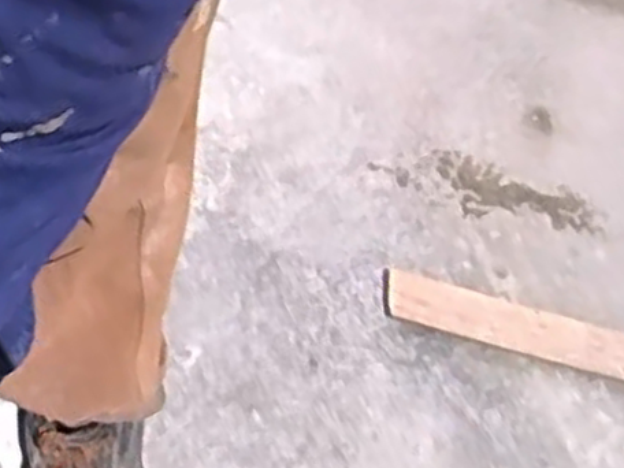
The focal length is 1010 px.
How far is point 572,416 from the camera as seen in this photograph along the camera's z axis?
1.003 m

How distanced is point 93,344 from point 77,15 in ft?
1.523

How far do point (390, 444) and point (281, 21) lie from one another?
552 millimetres

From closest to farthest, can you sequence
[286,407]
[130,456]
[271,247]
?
[130,456]
[286,407]
[271,247]

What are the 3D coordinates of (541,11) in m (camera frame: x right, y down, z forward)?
(0.297, -0.289, 1.329)

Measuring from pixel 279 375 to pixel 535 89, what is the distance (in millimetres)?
504

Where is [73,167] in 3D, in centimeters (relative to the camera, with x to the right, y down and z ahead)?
(-7.7, -2.1, 32.2)

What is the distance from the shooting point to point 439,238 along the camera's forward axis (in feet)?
3.610

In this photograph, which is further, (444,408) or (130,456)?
(444,408)

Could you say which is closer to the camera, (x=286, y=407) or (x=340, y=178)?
(x=286, y=407)

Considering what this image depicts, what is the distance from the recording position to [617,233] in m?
1.128

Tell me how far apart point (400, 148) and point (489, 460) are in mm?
380

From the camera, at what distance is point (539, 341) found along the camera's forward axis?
1.044m

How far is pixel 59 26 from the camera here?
0.289 m

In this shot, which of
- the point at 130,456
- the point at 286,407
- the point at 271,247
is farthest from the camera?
the point at 271,247

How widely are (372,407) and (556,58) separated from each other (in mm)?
540

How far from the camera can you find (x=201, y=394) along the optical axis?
97.3 cm

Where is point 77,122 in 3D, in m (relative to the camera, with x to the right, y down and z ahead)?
(-0.073, -0.034, 0.308)

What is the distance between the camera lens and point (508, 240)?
1116mm

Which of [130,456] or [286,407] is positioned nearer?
[130,456]

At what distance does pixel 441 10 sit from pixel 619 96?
0.248 metres

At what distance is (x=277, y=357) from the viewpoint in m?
1.002

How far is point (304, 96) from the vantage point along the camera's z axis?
1.200 metres
